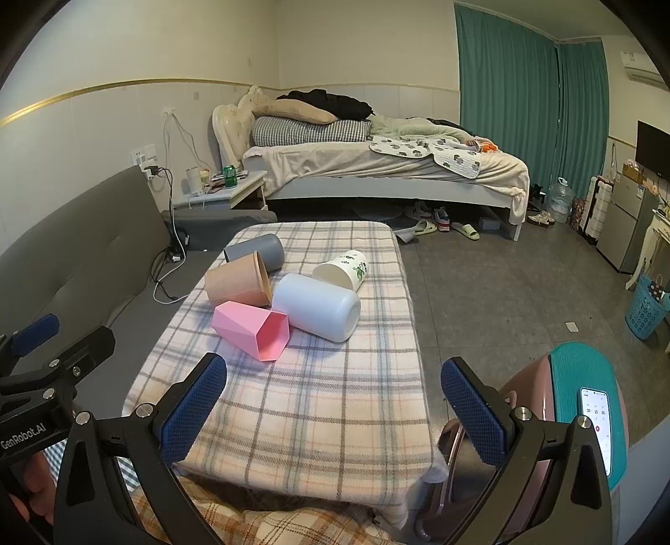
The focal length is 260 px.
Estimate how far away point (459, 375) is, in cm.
8.7
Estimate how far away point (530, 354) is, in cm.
82.6
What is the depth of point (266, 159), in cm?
151.0
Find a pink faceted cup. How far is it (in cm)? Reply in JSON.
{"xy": [250, 329], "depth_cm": 28.5}
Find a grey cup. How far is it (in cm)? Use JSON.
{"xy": [255, 252], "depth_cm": 37.7}
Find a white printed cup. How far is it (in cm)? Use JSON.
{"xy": [341, 269], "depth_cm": 36.2}
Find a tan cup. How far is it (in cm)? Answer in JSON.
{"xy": [238, 284], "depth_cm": 35.3}
